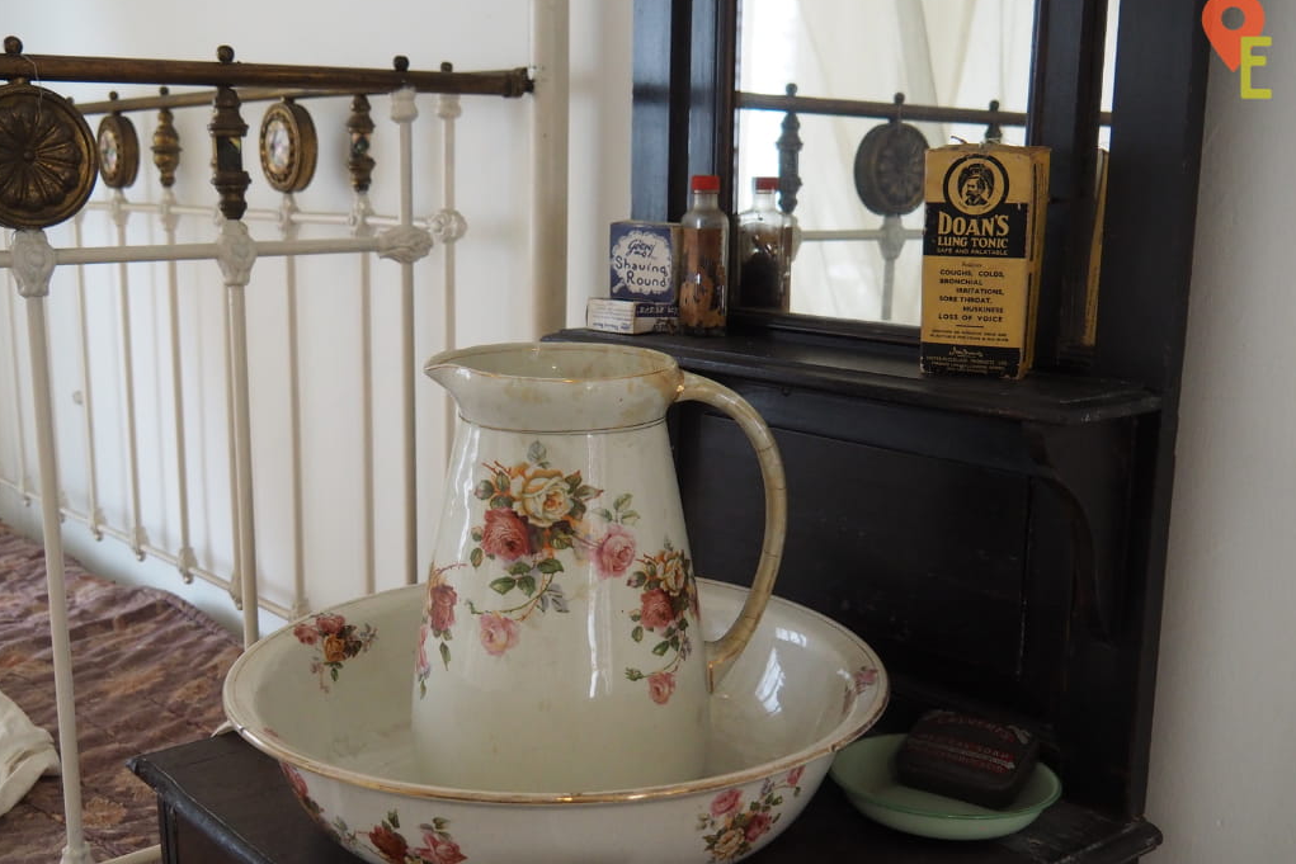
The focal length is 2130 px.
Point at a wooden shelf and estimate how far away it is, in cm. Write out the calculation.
Location: (895, 374)
Opposite edges: (556, 334), (1150, 411)
Size in the image = √((1150 − 556)² + (411 − 334)²) = 599 px
True size ≈ 38.6 cm
Distance from the camera = focal length × true size / size in the image = 2130 × 38.6 / 599 = 137.3 cm
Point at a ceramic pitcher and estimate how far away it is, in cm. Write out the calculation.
Location: (571, 575)
Opposite edges: (554, 791), (590, 343)
Size in the image = √((590 − 554)² + (791 − 343)²) = 449 px
True size ≈ 26.2 cm
Distance from the camera = focal length × true size / size in the image = 2130 × 26.2 / 449 = 124.3 cm
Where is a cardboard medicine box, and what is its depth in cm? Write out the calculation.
Location: (981, 259)
Opposite edges: (972, 372), (990, 144)
Size in the image = √((990 − 972)² + (372 − 144)²) = 229 px
True size ≈ 14.6 cm
Distance from the camera = focal length × true size / size in the image = 2130 × 14.6 / 229 = 135.8 cm
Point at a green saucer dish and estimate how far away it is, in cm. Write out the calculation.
Location: (928, 807)
Opposite edges: (830, 774), (1035, 816)
Size in the image = √((1035 − 830)² + (816 − 774)²) = 209 px
True size ≈ 12.9 cm
Distance from the camera = focal length × true size / size in the image = 2130 × 12.9 / 209 = 131.5 cm
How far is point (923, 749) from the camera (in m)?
1.341
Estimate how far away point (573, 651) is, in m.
1.236
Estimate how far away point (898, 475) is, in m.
1.458
